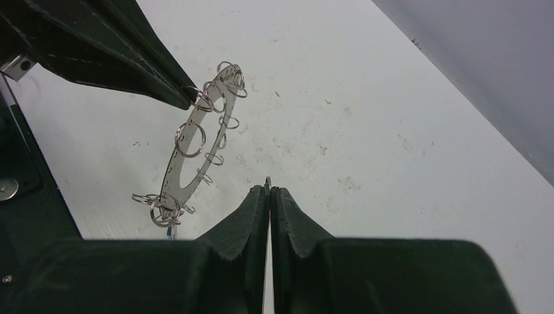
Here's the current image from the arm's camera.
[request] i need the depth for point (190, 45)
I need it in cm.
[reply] ~50 centimeters
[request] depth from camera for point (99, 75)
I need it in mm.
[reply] ~163 millimeters
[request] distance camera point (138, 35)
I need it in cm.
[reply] ~15 centimeters
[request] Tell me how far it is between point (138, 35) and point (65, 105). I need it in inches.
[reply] ~14 inches
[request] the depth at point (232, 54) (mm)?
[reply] ~509 millimeters
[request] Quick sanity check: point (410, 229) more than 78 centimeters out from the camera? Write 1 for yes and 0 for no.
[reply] 0
